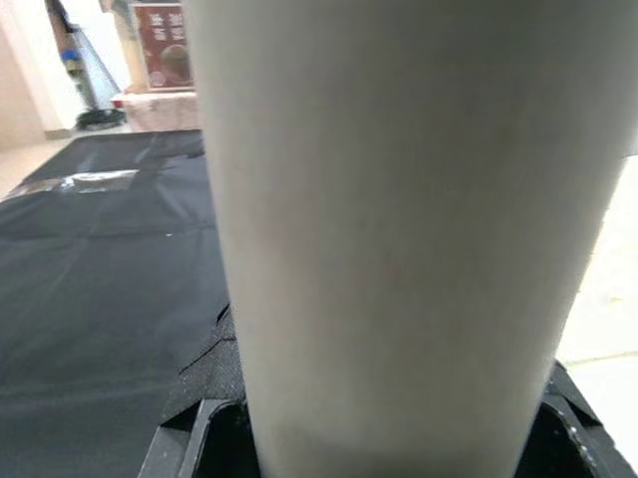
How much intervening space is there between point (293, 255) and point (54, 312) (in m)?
0.350

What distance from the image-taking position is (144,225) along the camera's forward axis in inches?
17.05

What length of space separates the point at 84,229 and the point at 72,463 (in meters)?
0.277

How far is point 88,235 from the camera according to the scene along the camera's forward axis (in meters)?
0.419

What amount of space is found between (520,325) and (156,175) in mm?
564

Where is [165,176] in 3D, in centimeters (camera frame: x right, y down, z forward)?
(-20.8, -7.6, 54.2)

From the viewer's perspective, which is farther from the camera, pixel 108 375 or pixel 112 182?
pixel 112 182

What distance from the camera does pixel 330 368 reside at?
0.051 meters

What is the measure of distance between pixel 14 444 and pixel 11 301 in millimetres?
150

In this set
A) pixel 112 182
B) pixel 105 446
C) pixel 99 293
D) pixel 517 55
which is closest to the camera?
pixel 517 55

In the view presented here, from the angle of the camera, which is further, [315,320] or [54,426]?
[54,426]

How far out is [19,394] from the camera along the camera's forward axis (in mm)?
253

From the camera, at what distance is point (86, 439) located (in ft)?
0.743

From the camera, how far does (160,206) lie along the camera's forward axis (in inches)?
18.50

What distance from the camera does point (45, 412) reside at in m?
0.242

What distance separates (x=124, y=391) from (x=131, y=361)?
24 mm

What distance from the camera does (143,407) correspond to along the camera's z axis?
9.58 inches

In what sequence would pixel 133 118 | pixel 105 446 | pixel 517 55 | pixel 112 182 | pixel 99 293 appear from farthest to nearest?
pixel 133 118 > pixel 112 182 > pixel 99 293 > pixel 105 446 > pixel 517 55

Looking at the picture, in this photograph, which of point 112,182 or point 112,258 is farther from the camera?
point 112,182

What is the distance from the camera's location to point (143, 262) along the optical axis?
374 mm

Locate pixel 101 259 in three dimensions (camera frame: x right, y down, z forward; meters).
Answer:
(-0.209, 0.025, 0.381)

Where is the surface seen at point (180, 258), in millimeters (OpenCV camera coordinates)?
(-131, 24, 378)

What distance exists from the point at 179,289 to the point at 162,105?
31.75 inches
